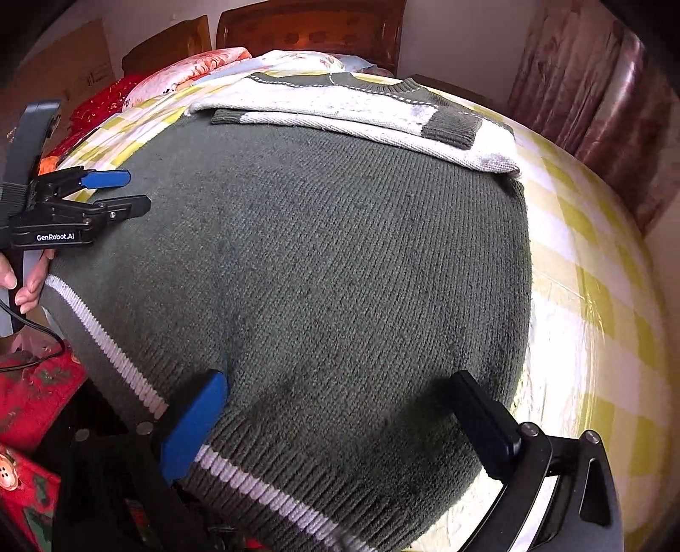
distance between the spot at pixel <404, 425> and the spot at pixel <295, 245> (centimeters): 11.5
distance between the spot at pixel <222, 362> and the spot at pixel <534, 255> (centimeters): 22.8
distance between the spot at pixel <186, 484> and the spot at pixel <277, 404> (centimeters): 6.6
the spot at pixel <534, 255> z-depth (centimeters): 16.4
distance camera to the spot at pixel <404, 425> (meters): 0.105
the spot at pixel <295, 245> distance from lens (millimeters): 153
